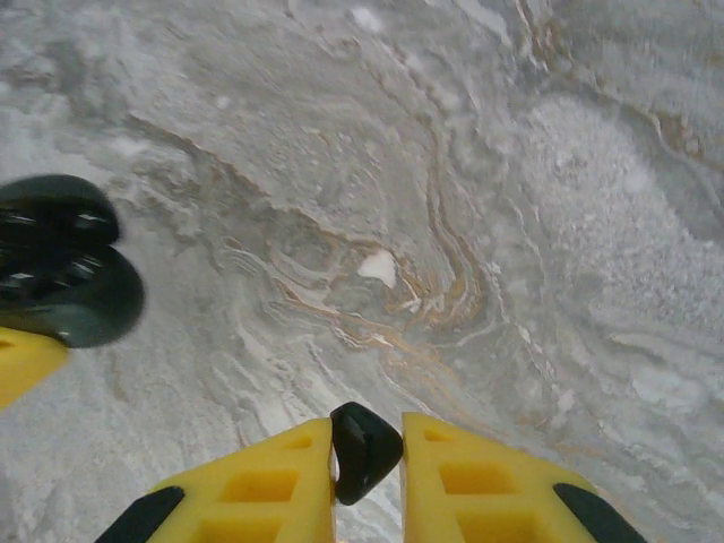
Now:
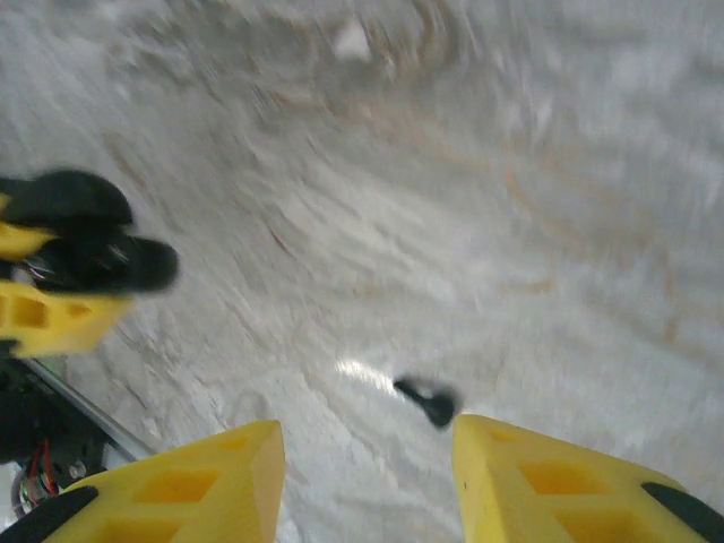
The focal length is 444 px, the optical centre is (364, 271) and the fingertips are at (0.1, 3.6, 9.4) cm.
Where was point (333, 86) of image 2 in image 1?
[349, 299]
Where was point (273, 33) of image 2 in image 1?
[297, 229]
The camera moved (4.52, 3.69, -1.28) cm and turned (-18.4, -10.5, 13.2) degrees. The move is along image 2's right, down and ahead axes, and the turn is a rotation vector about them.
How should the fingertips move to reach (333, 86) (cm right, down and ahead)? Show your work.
Match in image 1: (349, 299)
Lens distortion: small
With the camera's turn undone = (349, 299) rotated by (18.4, 10.5, -13.2) degrees = (422, 147)
Shift in x = 422 - 333 = 89 px
Pixels from centre = 422 - 364 = 58 px
Depth = (focal length * move right - pixels from centre * move ahead) / shift = (444 * 4.52 - 58 * (-1.28)) / 89 = (2006.88 - (-74.24)) / 89 = 2081.12 / 89 = 23.4 cm
Right of the camera = (x - centre x) * depth / focal length = (333 - 364) * 23.4 / 444 = -1.6 cm
Down from the camera = (y - centre y) * depth / focal length = (86 - 271) * 23.4 / 444 = -9.8 cm
From the fingertips = (right, down, depth) - fingertips = (-1.6, -9.8, 23.4) - (0.1, 3.6, 9.4) = (-1.7, -13.4, 14.0) cm
Between the fingers? no
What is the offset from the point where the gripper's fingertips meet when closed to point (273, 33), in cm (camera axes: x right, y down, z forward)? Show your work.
Match in image 1: (297, 229)
Lens distortion: small
With the camera's turn undone = (297, 229) rotated by (18.4, 10.5, -13.2) degrees = (351, 86)
Shift in x = 351 - 273 = 78 px
Pixels from centre = 351 - 364 = -13 px
Depth = (focal length * move right - pixels from centre * move ahead) / shift = (444 * 4.52 - (-13) * (-1.28)) / 78 = (2006.88 - 16.64) / 78 = 1990.24 / 78 = 25.5 cm
Right of the camera ~ -5.3 cm
Down from the camera ~ -13.8 cm
From the fingertips = (right, down, depth) - fingertips = (-5.3, -13.8, 25.5) - (0.1, 3.6, 9.4) = (-5.4, -17.4, 16.1) cm
Between the fingers? no
